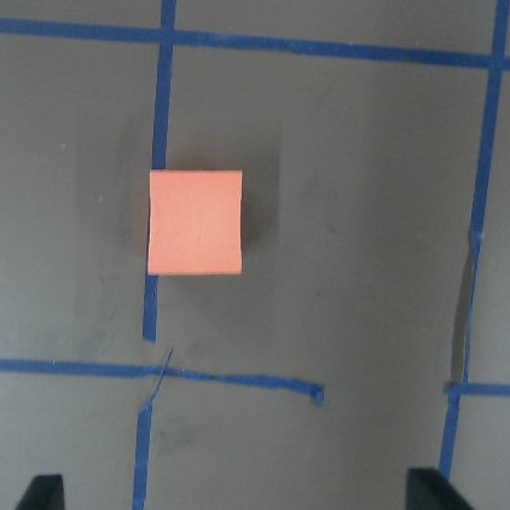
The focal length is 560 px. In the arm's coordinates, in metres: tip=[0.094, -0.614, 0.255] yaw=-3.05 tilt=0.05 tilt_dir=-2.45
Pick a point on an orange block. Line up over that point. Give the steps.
Orange block: pixel (193, 204)
Going straight down, the gripper lands at: (193, 334)
Error right in the image ~ -0.001 m
Error up in the image ~ 0.091 m
Image right, in the arm's axes = (cos(yaw), sin(yaw)) = (cos(-3.05), sin(-3.05)) = (-0.996, -0.091)
Image up, in the arm's axes = (-sin(yaw), cos(yaw)) = (0.091, -0.996)
Move = error right * image right + error up * image up = -0.001 * (-0.996, -0.091) + 0.091 * (0.091, -0.996) = (0.009, -0.091) m
Goal = tip + move = (0.094, -0.614) + (0.009, -0.091) = (0.103, -0.705) m
Length of the move = sqrt(0.009**2 + (-0.091)**2) = 0.091 m
Lined up before moving (within 0.02 m)? 0.091 >= 0.02, so no
